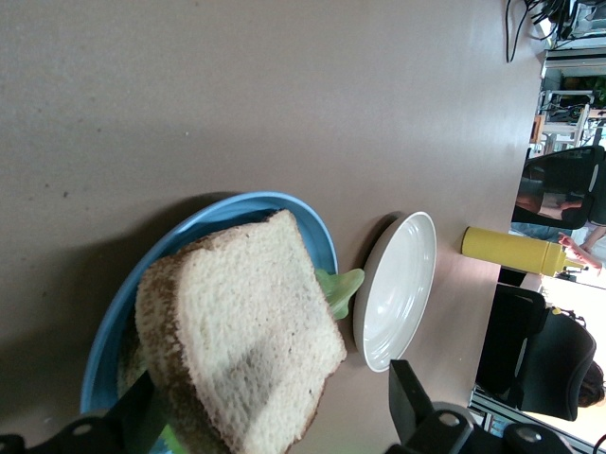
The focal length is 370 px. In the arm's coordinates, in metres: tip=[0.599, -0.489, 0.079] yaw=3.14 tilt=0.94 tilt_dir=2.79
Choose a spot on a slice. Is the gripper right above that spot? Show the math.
Slice: at (242, 342)
Spot straight below the gripper: (265, 360)
Gap right in the picture: about -0.009 m
Gap up in the picture: about 0.013 m
Picture right, in the arm's axes = (cos(yaw), sin(yaw)) = (cos(3.14), sin(3.14)) = (-1.000, 0.002)
Picture up, in the arm's axes = (-sin(yaw), cos(yaw)) = (-0.002, -1.000)
Move = gap right * picture right + gap up * picture up = -0.009 * (-1.000, 0.002) + 0.013 * (-0.002, -1.000) = (0.009, -0.013) m
Goal = tip + move = (0.599, -0.489) + (0.009, -0.013) = (0.608, -0.502) m
Length of the move = sqrt(0.009^2 + (-0.013)^2) = 0.016 m
Lined up (within 0.02 m)? 0.016 < 0.02, so yes
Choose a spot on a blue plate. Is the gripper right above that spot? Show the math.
Blue plate: at (242, 208)
Spot straight below the gripper: (265, 360)
Gap right in the picture: about 0.044 m (measured in the arm's xy plane; from this camera angle, the point appears left of the landing spot)
Gap up in the picture: about 0.052 m
Picture right, in the arm's axes = (cos(yaw), sin(yaw)) = (cos(3.14), sin(3.14)) = (-1.000, 0.002)
Picture up, in the arm's axes = (-sin(yaw), cos(yaw)) = (-0.002, -1.000)
Move = gap right * picture right + gap up * picture up = 0.044 * (-1.000, 0.002) + 0.052 * (-0.002, -1.000) = (-0.044, -0.052) m
Goal = tip + move = (0.599, -0.489) + (-0.044, -0.052) = (0.555, -0.541) m
Length of the move = sqrt((-0.044)^2 + (-0.052)^2) = 0.068 m
Lined up (within 0.02 m)? 0.068 >= 0.02, so no
